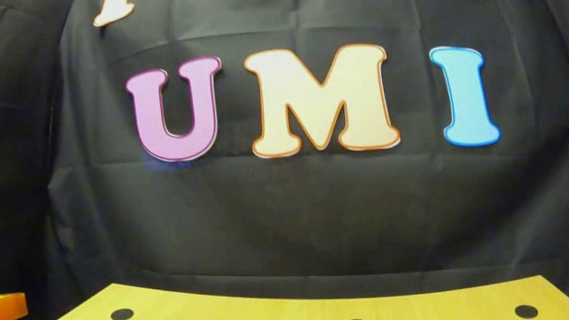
Depth of the spot at (112,99) from the viewer? Give it in mm. Digits only. 798
Range to the spot at (522,156)? Give it in mm. Digits only. 647
how far the spot at (43,183) from the spot at (181,142)
Give it in mm. Digits only. 515
